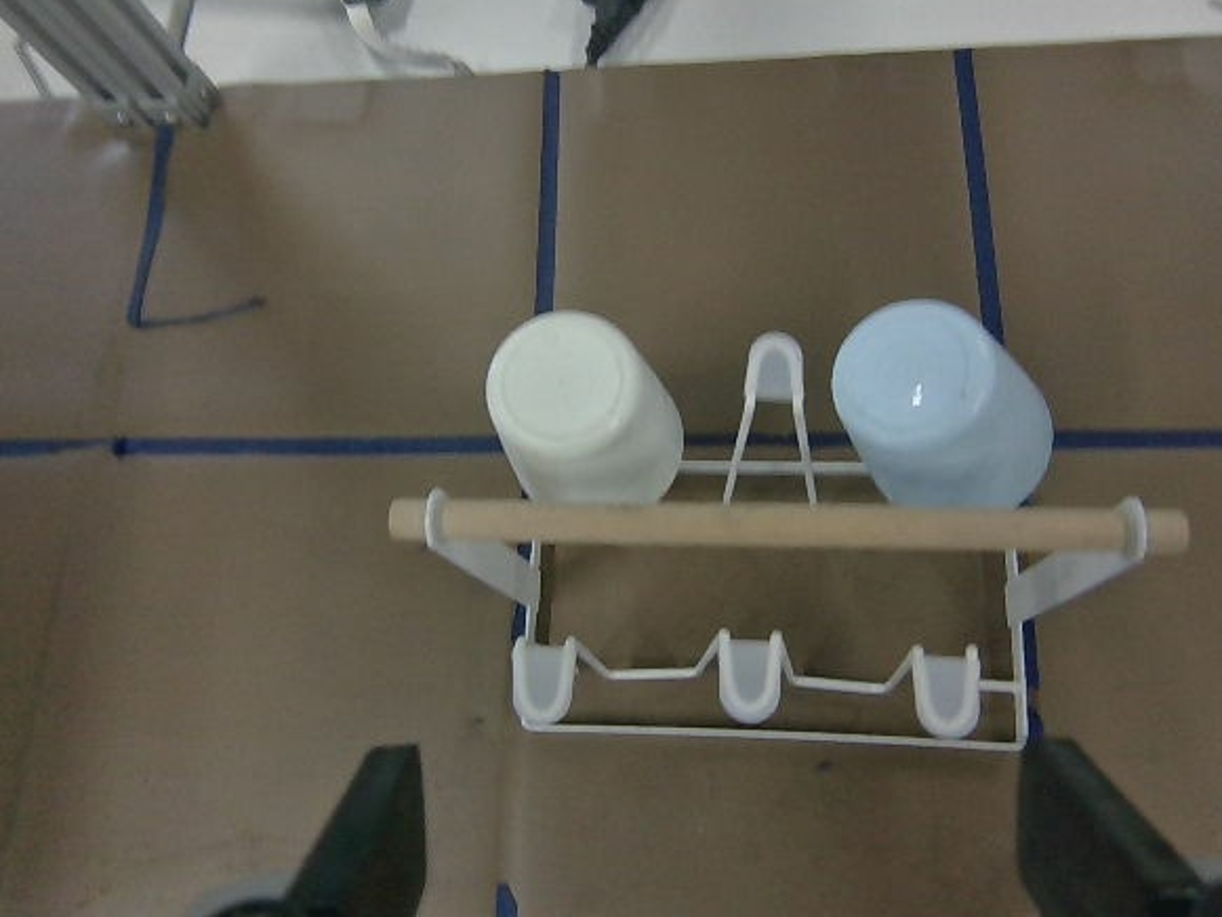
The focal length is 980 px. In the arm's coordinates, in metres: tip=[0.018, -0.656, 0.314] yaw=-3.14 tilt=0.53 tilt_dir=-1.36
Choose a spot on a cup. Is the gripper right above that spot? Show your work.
Cup: at (945, 417)
Going straight down, the gripper lands at: (760, 805)
Gap right in the image ≈ 0.074 m
Gap up in the image ≈ 0.118 m
Image right, in the arm's axes = (cos(yaw), sin(yaw)) = (cos(-3.14), sin(-3.14)) = (-1.000, -0.002)
Image up, in the arm's axes = (-sin(yaw), cos(yaw)) = (0.002, -1.000)
Move = gap right * image right + gap up * image up = 0.074 * (-1.000, -0.002) + 0.118 * (0.002, -1.000) = (-0.074, -0.118) m
Target = tip + move = (0.018, -0.656) + (-0.074, -0.118) = (-0.056, -0.774) m
Distance to move = sqrt((-0.074)^2 + (-0.118)^2) = 0.139 m
Lined up (within 0.02 m)? 0.139 >= 0.02, so no
